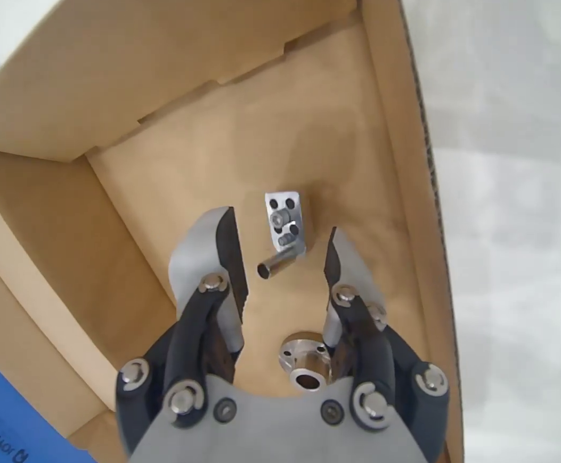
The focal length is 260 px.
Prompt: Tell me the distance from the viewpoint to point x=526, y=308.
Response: Point x=526, y=308 sits about 15.3 cm away.

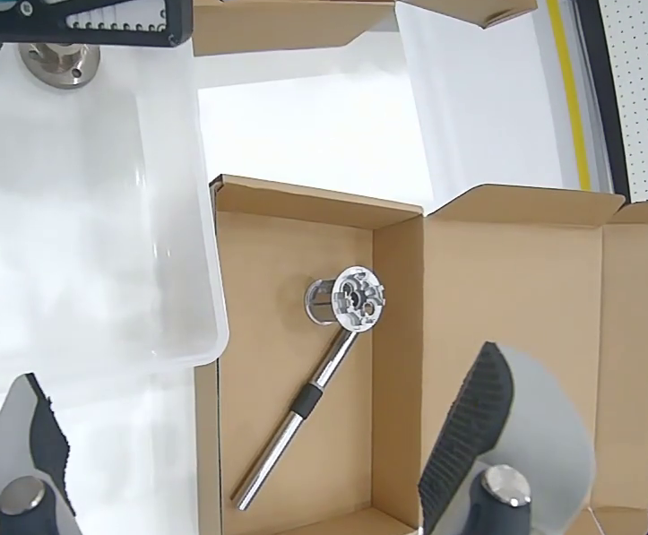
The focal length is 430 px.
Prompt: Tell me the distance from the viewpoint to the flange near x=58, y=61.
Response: The flange near x=58, y=61 sits about 30.0 cm away.

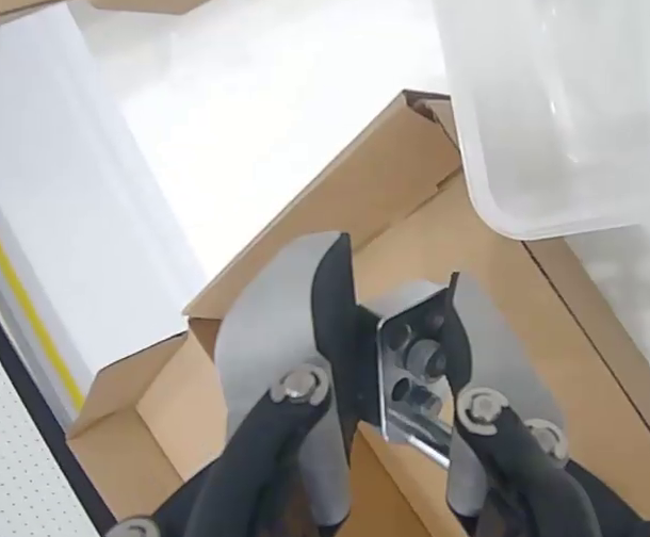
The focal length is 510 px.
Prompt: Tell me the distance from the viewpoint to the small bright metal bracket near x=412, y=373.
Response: The small bright metal bracket near x=412, y=373 sits about 12.9 cm away.

